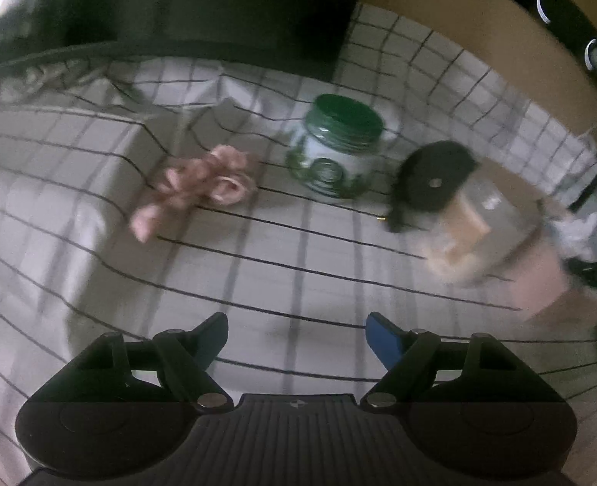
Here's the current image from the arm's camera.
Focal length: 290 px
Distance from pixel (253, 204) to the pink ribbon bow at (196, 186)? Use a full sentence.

The distance separating the pink ribbon bow at (196, 186) and pixel (253, 204) is roughly 5.2 cm.

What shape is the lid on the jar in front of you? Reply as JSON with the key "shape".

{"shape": "round"}

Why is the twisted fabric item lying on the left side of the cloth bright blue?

It isn't bright blue; the twisted fabric item on the left is pink.

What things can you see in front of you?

I can see a pink twisted fabric item, a jar with a green lid, a rounded black object, a clear container and a pink box-like object on a checked cloth, with my black gripper in the foreground.

